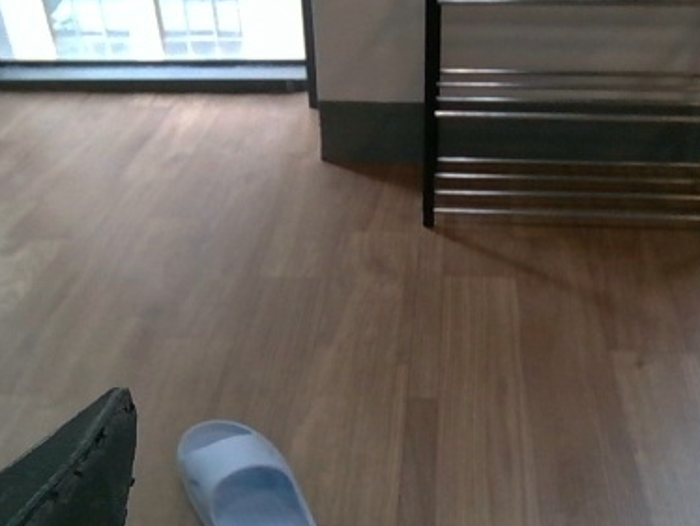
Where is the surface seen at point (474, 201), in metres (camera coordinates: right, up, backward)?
(0.197, 0.098, -1.172)

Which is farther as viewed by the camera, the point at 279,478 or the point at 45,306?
the point at 45,306

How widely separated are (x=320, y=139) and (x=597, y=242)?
567 mm

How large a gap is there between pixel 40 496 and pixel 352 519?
0.663m

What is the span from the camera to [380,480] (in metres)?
0.735

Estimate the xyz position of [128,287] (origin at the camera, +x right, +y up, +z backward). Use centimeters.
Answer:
(-29.7, -3.2, -101.6)

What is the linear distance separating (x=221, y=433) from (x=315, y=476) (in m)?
0.110

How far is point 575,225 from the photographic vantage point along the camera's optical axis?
3.645 ft

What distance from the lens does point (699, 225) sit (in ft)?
3.603

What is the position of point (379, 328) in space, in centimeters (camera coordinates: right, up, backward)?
(3.6, -8.0, -92.1)

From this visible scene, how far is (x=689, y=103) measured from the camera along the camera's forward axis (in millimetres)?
1166

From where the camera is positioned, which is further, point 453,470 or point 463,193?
point 463,193

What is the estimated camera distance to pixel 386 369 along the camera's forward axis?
2.820 ft

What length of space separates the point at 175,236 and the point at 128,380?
1.024 ft

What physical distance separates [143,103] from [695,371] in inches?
47.69

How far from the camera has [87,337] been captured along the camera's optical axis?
928 mm

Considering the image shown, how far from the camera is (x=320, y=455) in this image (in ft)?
2.508

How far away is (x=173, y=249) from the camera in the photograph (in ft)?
3.582

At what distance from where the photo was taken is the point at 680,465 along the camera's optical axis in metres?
0.726

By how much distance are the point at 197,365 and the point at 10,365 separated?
22.3 cm

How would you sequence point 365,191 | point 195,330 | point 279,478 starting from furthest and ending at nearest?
1. point 365,191
2. point 195,330
3. point 279,478

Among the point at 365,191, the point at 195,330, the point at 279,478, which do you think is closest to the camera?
the point at 279,478

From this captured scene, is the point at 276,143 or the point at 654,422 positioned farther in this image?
the point at 276,143
